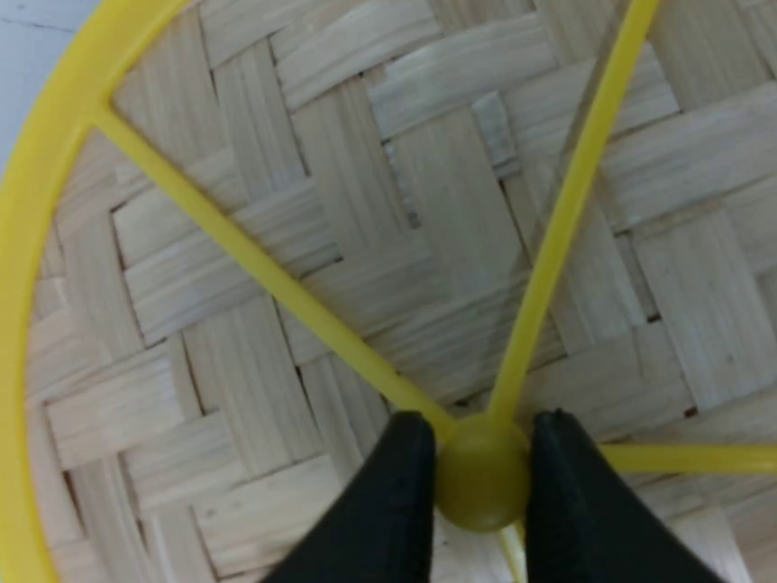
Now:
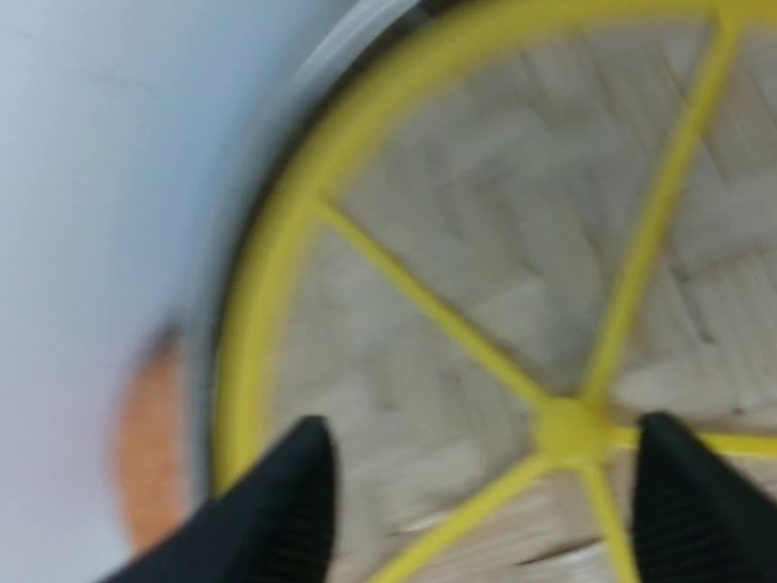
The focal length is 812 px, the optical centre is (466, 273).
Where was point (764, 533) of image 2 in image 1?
on the gripper
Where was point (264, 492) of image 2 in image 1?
on the gripper
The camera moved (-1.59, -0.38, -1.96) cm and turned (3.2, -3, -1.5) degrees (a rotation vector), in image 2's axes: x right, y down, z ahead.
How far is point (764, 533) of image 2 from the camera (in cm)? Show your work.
Same point in image 1: it moves with the camera, so can't triangulate
Depth: about 8.4 cm
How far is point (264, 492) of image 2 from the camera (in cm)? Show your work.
Same point in image 1: it moves with the camera, so can't triangulate
Depth: about 9.0 cm
